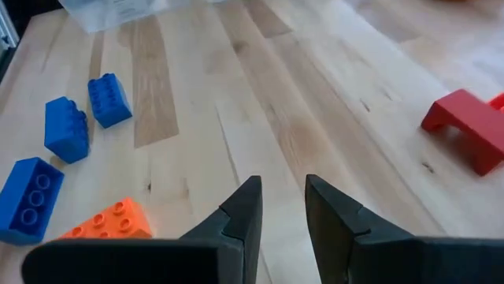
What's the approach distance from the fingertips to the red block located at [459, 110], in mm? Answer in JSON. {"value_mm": 96}
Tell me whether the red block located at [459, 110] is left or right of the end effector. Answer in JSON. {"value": "right"}
